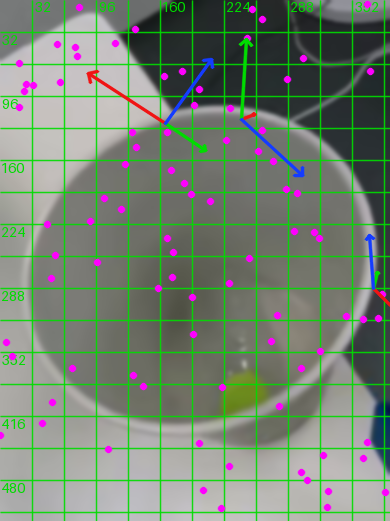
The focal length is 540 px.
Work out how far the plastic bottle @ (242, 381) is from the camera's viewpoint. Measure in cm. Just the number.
48.2

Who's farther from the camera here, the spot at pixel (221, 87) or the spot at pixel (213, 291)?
spot at pixel (221, 87)

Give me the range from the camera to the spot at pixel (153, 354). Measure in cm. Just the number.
48.6

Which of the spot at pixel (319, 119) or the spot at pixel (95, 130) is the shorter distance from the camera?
spot at pixel (95, 130)

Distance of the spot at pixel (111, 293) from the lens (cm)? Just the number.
42.4

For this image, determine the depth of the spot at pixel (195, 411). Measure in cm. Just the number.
48.3

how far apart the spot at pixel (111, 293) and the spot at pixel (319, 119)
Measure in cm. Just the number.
123.3

